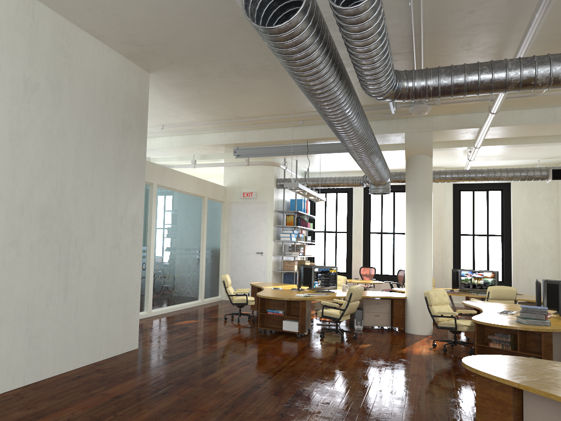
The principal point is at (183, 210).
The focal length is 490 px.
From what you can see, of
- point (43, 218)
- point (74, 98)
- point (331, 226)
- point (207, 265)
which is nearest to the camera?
point (43, 218)

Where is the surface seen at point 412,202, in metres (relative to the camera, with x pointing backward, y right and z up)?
(-10.18, 4.81, 0.17)

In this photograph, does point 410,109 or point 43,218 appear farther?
point 410,109

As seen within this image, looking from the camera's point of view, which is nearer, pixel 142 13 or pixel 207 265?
pixel 142 13

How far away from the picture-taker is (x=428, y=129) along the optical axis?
32.4ft

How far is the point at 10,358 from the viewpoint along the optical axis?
5.31 m

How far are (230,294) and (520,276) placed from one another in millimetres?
9970

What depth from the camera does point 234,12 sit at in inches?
228

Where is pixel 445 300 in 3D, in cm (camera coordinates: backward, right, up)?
(-876, 473, -162)

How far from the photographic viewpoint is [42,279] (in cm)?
575

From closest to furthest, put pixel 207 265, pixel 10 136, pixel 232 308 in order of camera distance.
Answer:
pixel 10 136 → pixel 232 308 → pixel 207 265

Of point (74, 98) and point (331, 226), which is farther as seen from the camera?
point (331, 226)

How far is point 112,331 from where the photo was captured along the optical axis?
7031mm

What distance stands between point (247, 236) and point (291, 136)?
4.48 metres

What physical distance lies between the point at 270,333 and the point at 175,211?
4.17 metres

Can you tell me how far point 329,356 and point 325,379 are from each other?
141cm

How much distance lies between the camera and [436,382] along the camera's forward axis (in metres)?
6.30

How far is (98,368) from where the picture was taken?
6.39 m

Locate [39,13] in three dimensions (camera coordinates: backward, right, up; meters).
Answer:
(-5.70, -1.69, 2.31)

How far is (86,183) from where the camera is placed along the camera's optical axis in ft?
21.3

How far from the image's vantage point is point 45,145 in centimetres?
580

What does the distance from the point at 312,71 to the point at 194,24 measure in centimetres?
217

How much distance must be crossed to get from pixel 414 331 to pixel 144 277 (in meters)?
5.79
